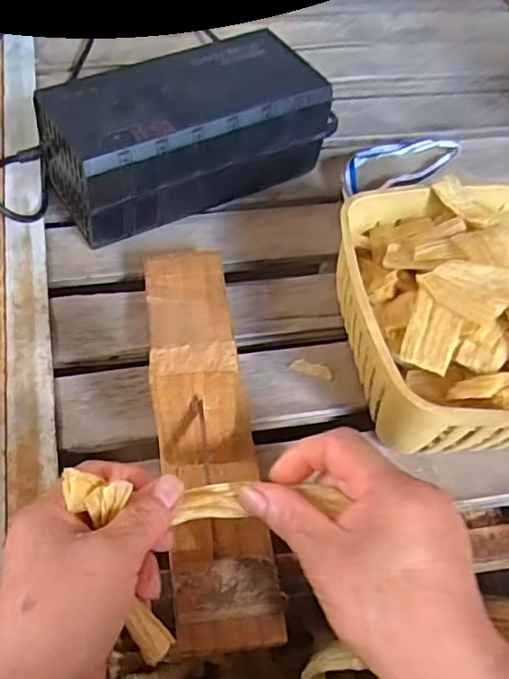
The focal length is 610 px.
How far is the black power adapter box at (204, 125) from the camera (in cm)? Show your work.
Opposite edges: (46, 172), (331, 92)
Physical span ~ 24.5 cm
Span in pixels = sqrt((331 - 46)**2 + (172 - 92)**2) = 296 px
Depth = focal length * physical span / span in pixels = 610 * 24.5 / 296 = 50.5 cm
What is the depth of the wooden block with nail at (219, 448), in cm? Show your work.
Opposite edges: (186, 252), (230, 652)
Physical span ~ 23.8 cm
Span in pixels = sqrt((230 - 186)**2 + (652 - 252)**2) = 402 px
Depth = focal length * physical span / span in pixels = 610 * 23.8 / 402 = 36.1 cm
